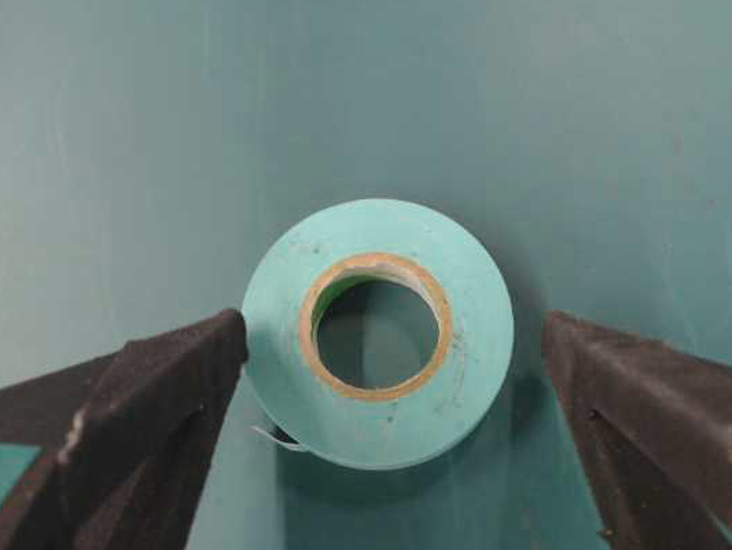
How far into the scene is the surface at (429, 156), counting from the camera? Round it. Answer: 20 centimeters
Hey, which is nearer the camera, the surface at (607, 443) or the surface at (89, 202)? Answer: the surface at (607, 443)
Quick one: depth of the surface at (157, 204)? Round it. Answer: 20 centimeters
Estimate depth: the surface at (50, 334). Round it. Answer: 19 centimeters
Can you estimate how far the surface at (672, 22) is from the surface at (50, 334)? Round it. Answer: 15 centimeters
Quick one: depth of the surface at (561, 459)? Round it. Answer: 17 centimeters
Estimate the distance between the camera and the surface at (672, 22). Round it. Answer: 20 centimeters
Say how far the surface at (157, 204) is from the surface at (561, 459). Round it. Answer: 10 centimeters
